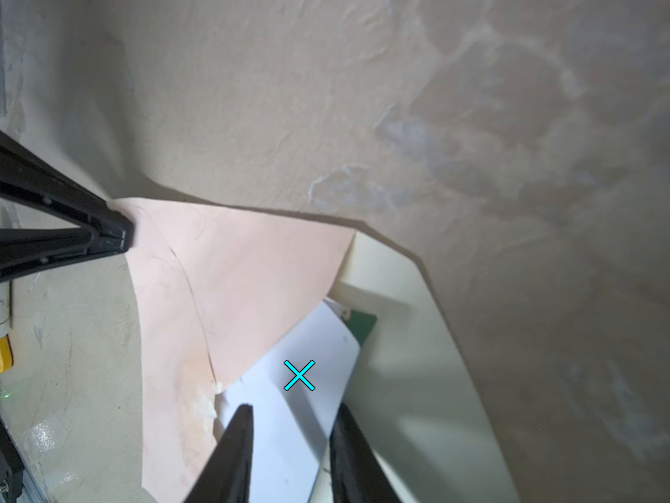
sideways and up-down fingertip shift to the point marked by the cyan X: right: 0.4 centimeters / up: 1.1 centimeters
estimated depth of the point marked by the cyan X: 9.8 centimeters
